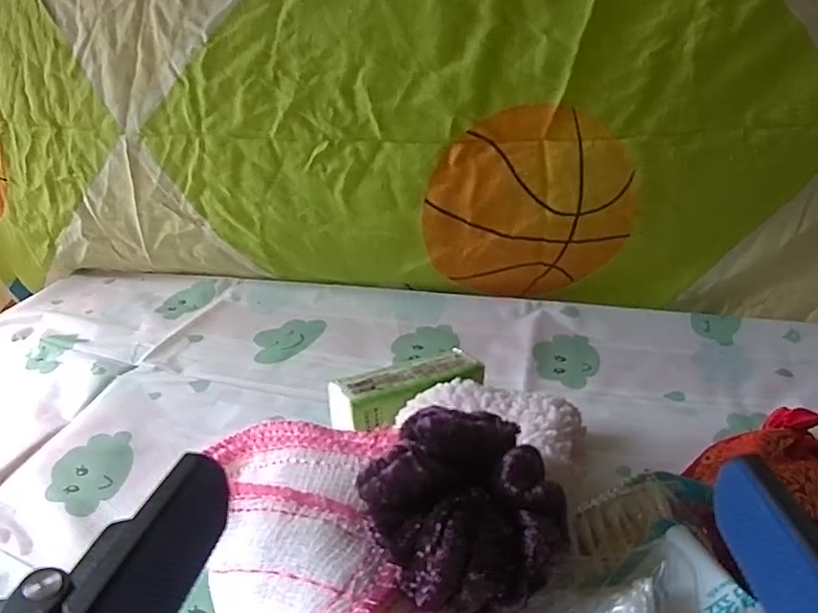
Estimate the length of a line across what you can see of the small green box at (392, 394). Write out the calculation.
Actual size ≈ 7.2 cm
Opposite edges: (330, 411), (484, 371)
Size in pixels = sqrt((484 - 330)^2 + (411 - 371)^2) = 159 px
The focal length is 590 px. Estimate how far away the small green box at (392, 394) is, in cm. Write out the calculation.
Distance from the camera = focal length * actual size / size in pixels = 590 * 7.2 / 159 = 26.7 cm
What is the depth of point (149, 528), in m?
0.077
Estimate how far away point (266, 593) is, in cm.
14.3
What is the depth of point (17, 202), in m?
0.445
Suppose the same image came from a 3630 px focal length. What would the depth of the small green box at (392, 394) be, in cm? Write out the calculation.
Distance from the camera = focal length * actual size / size in pixels = 3630 * 7.2 / 159 = 164.4 cm
